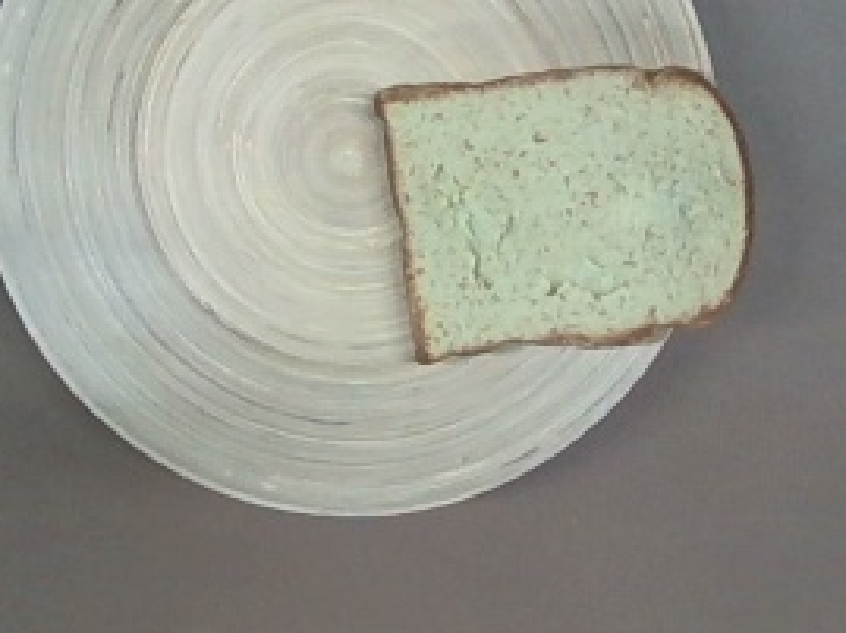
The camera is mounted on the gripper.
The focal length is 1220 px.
In the robot's view, is the bread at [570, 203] wider than 100 millimeters? Answer yes or no. Yes.
In which horizontal direction must the bread be translated to be centred in the frame? Left.
